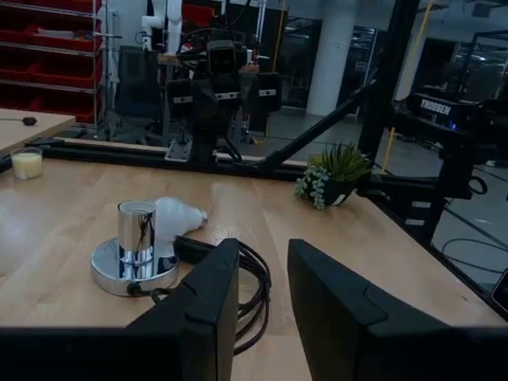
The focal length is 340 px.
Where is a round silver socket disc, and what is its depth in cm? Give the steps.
Position in the image: (115, 274)
Edge pixels: (91, 264), (176, 272)
Apparent size = √((176 - 91)² + (272 - 264)²) = 85 px
Real size ≈ 9.5 cm
Distance = focal length · real size / apparent size = 340 · 9.5 / 85 = 38.0 cm
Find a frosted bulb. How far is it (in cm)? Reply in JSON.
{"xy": [179, 218], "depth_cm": 45.5}
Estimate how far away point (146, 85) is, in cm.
266.8
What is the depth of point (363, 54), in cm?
371.5
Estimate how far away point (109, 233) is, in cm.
47.0
